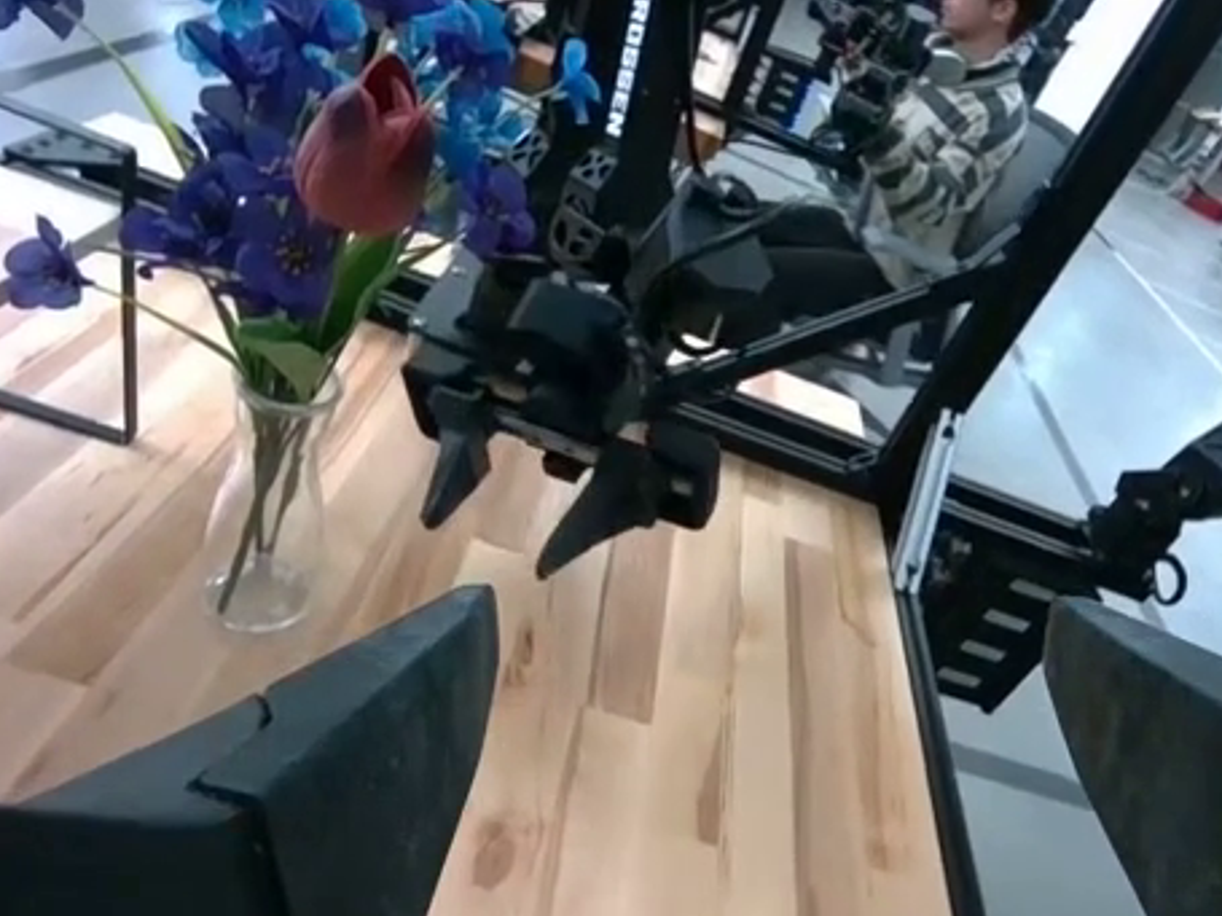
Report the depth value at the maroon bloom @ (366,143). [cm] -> Roughly 26.8 cm.
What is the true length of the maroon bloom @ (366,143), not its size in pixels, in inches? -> Estimated 2.2 in.
